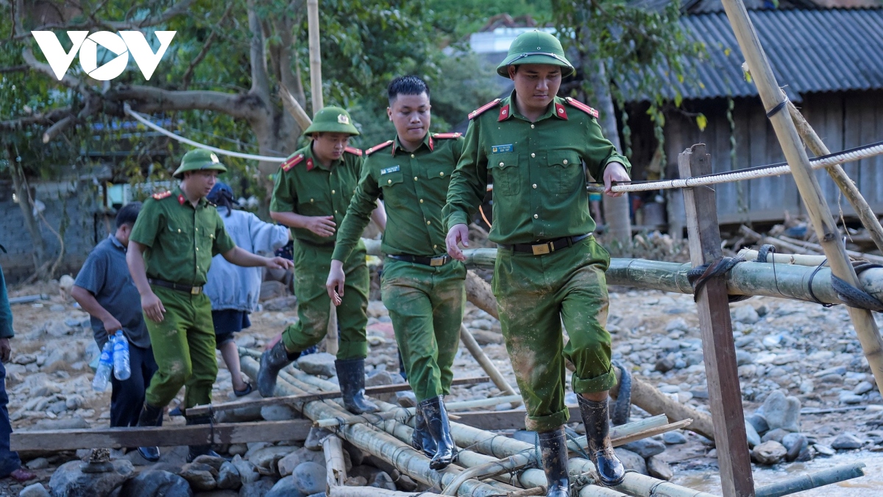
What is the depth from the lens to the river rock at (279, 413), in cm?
603.9
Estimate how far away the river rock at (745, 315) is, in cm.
926.2
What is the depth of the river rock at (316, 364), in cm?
686.7
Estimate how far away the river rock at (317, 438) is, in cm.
531.6
